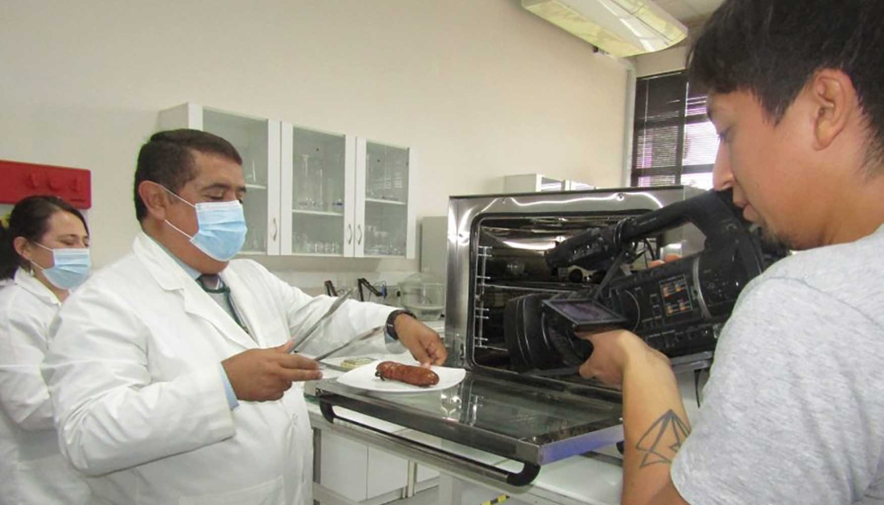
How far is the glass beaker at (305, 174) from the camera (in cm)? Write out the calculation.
Opposite edges: (306, 154), (306, 208)
True span ≈ 28.8 cm
Span in the image = 208 − 154 = 54 px
Focal length ≈ 560 px
Distance = focal length × true span / span in the image = 560 × 28.8 / 54 = 298.7 cm
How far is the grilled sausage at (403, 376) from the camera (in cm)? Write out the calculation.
Opposite edges: (375, 368), (439, 380)
True span ≈ 14.8 cm
Span in the image = √((439 − 375)² + (380 − 368)²) = 65 px
Distance = focal length × true span / span in the image = 560 × 14.8 / 65 = 127.5 cm
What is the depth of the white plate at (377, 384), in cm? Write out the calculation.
Opposite edges: (343, 373), (459, 383)
True span ≈ 26.8 cm
Span in the image = √((459 − 343)² + (383 − 373)²) = 116 px
Distance = focal length × true span / span in the image = 560 × 26.8 / 116 = 129.4 cm
